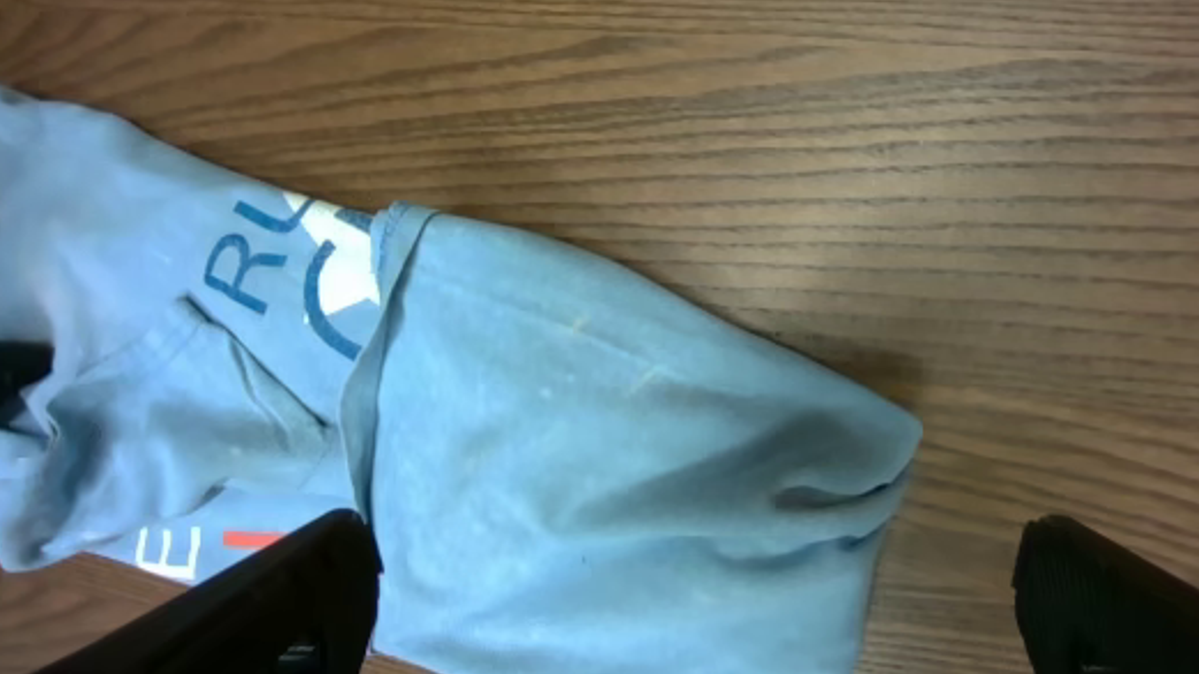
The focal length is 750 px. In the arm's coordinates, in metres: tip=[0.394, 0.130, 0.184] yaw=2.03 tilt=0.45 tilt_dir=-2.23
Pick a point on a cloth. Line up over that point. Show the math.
Cloth: pixel (622, 481)
Going straight down, the gripper lands at: (799, 364)
Offset right in the picture: about -0.061 m
Offset up in the picture: about -0.042 m
Picture right, in the arm's axes = (cos(yaw), sin(yaw)) = (cos(2.03), sin(2.03)) = (-0.443, 0.896)
Picture up, in the arm's axes = (-sin(yaw), cos(yaw)) = (-0.896, -0.443)
Move = offset right * picture right + offset up * picture up = -0.061 * (-0.443, 0.896) + (-0.042) * (-0.896, -0.443) = (0.065, -0.036) m
Goal = tip + move = (0.394, 0.130) + (0.065, -0.036) = (0.459, 0.094) m
Distance to move = sqrt(0.065^2 + (-0.036)^2) = 0.074 m
Already lined up (within 0.02 m)? 0.074 >= 0.02, so no
